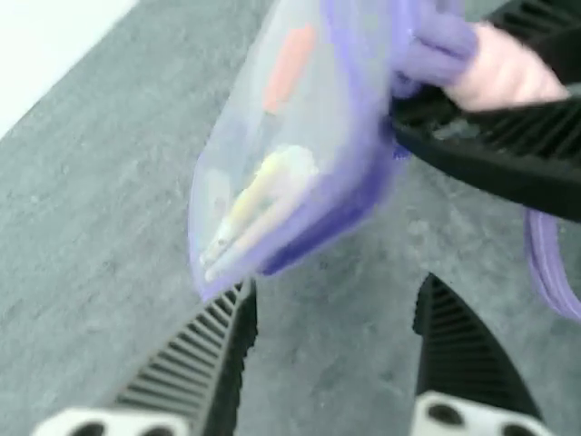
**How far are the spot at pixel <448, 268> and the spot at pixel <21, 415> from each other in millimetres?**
312 mm

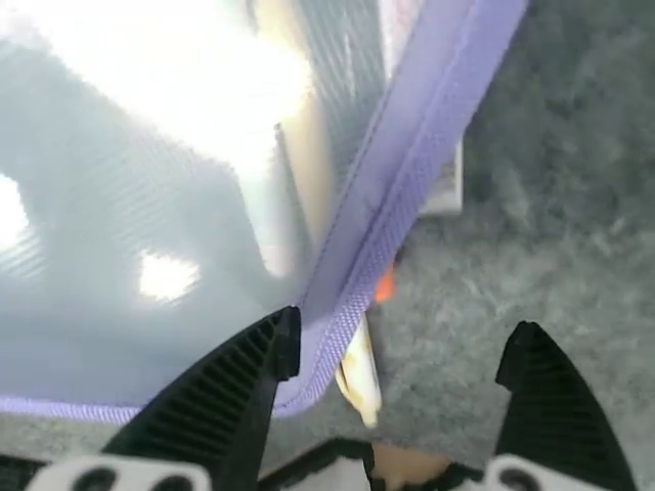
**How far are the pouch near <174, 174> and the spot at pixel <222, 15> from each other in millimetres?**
41 mm

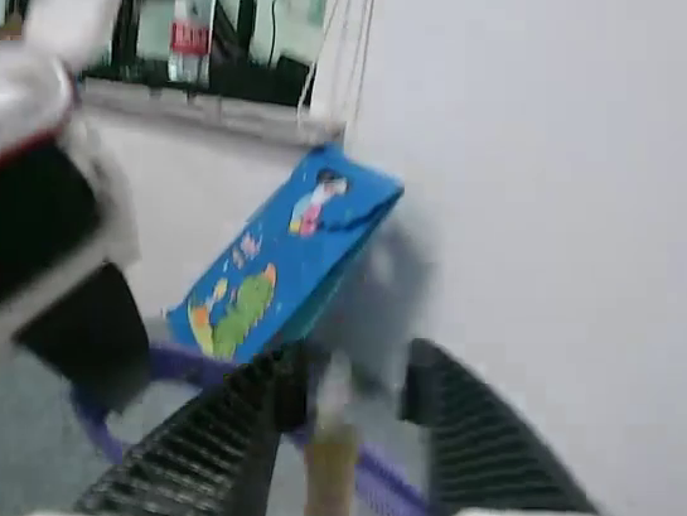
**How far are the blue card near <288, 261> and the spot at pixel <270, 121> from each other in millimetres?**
222 mm

